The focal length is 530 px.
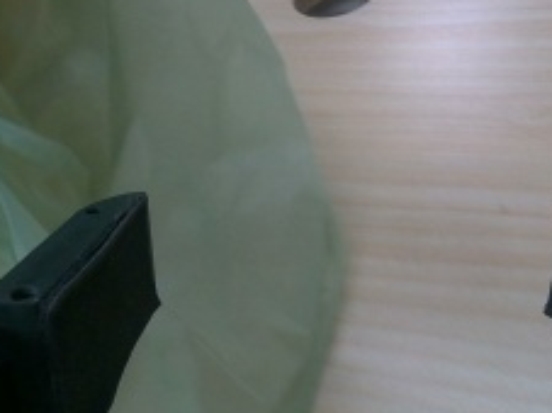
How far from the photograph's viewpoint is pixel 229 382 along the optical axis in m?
0.179

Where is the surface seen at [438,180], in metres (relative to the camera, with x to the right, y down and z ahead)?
(0.063, -0.010, 0.201)

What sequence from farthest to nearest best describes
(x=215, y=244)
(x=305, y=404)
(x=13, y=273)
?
1. (x=215, y=244)
2. (x=305, y=404)
3. (x=13, y=273)

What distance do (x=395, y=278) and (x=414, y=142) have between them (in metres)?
0.063

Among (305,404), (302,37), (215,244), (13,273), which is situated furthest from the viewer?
(302,37)

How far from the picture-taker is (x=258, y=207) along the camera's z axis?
0.210m

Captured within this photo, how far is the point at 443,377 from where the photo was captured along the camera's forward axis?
16.1 centimetres

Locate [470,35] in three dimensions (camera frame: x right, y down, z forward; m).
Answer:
(0.093, -0.082, 0.244)

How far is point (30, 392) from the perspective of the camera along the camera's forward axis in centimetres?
6.9

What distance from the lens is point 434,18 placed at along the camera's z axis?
0.259 m

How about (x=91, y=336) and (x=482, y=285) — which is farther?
(x=482, y=285)

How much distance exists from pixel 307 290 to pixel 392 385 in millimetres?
44

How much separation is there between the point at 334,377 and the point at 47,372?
0.118 m

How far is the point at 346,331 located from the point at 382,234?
0.039 m

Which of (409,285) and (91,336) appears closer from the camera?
(91,336)

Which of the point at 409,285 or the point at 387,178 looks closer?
the point at 409,285

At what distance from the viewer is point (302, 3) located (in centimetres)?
30.8

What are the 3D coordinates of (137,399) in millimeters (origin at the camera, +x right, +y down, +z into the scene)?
(-47, 65, 184)

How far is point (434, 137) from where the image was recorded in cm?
21.5

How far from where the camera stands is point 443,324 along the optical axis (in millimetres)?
170

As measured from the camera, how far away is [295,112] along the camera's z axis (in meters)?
0.241

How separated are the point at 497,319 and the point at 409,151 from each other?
77mm

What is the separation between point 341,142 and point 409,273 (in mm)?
70
